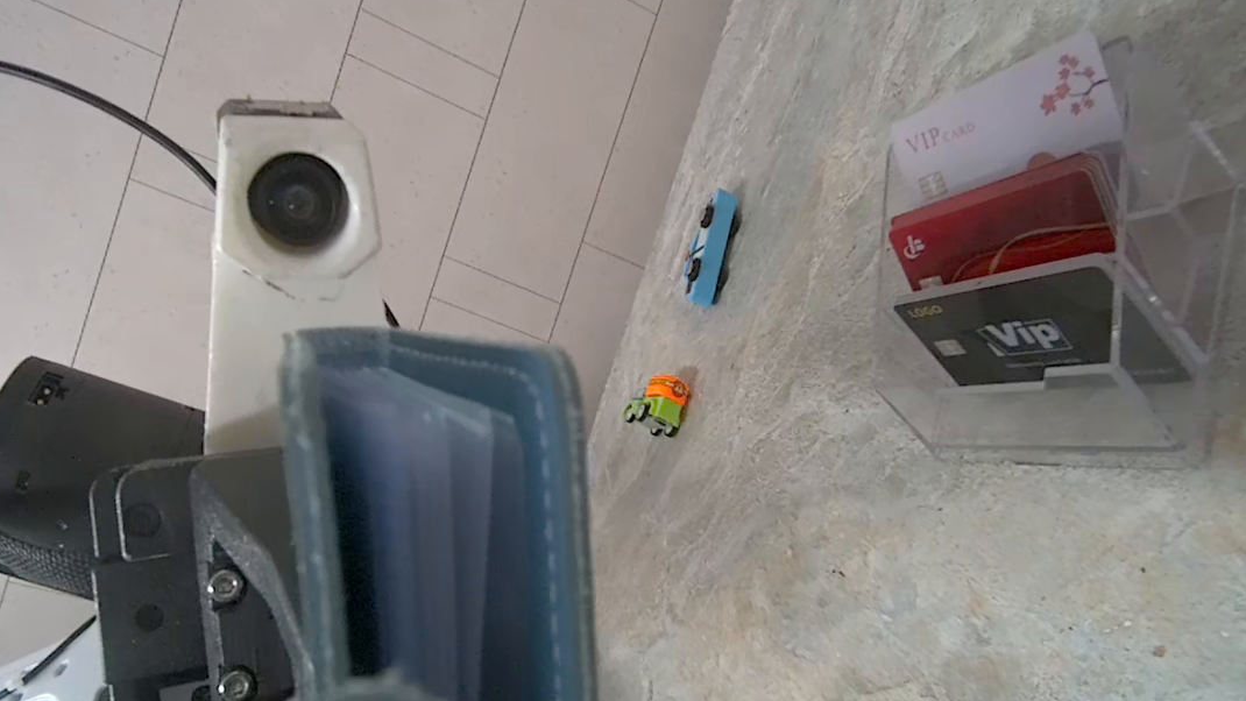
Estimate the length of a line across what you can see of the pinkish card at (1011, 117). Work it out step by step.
Physical size ≈ 8.2 cm
Opposite edges: (896, 158), (1109, 83)
Size in the image = sqrt((1109 - 896)^2 + (158 - 83)^2) = 226 px
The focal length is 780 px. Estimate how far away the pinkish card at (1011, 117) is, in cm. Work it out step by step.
Depth = focal length * physical size / size in the image = 780 * 8.2 / 226 = 28.3 cm
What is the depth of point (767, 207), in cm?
54.5
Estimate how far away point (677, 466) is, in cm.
56.2
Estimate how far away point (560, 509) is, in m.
0.072
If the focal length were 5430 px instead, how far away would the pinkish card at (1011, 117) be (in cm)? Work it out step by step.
Depth = focal length * physical size / size in the image = 5430 * 8.2 / 226 = 197.0 cm
